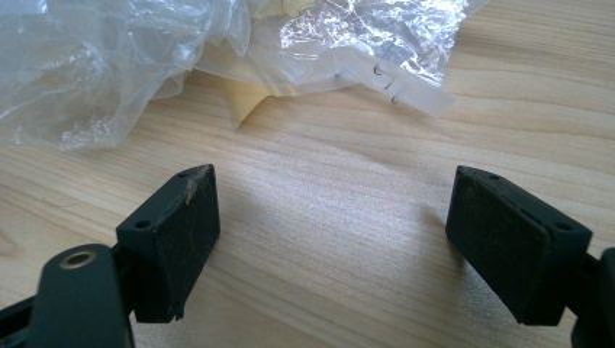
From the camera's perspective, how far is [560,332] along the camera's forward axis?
0.08 m

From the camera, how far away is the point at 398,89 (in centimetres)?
12.9

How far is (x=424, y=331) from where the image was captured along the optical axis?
9.0cm

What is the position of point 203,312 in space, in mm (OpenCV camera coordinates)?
(-30, 41, 92)

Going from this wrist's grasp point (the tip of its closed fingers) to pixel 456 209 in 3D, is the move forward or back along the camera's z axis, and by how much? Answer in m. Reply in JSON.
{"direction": "back", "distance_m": 0.026}

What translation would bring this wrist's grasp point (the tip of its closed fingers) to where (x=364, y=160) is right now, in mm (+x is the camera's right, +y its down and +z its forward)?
(12, -11, 4)

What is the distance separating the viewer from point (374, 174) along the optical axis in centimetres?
11.3

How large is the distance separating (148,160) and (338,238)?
0.07m

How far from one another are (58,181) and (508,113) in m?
0.17

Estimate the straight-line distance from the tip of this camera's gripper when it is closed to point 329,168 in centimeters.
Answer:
0.8

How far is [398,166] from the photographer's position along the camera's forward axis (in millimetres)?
115

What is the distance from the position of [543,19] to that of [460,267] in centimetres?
13.6

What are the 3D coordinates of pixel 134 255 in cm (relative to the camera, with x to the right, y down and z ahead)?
(-3.4, 1.6, 6.2)

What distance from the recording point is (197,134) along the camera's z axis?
12.0cm

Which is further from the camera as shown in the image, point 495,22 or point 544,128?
point 495,22

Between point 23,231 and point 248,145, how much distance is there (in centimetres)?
7.8

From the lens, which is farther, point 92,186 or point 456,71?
point 456,71

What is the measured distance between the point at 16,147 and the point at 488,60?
196mm

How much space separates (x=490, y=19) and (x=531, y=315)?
0.14 metres

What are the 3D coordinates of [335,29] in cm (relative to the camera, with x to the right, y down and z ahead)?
(1.4, -6.8, 14.8)

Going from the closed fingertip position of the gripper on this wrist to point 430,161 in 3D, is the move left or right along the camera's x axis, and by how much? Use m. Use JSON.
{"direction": "right", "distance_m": 0.036}

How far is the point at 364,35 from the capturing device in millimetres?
145

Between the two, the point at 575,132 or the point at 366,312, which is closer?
the point at 366,312

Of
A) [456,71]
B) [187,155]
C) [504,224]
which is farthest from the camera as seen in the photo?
[456,71]

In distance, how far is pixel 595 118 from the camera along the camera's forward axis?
12.6 cm

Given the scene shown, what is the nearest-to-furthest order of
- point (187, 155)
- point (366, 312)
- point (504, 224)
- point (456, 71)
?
point (504, 224)
point (366, 312)
point (187, 155)
point (456, 71)

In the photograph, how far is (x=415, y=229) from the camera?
10.4 cm
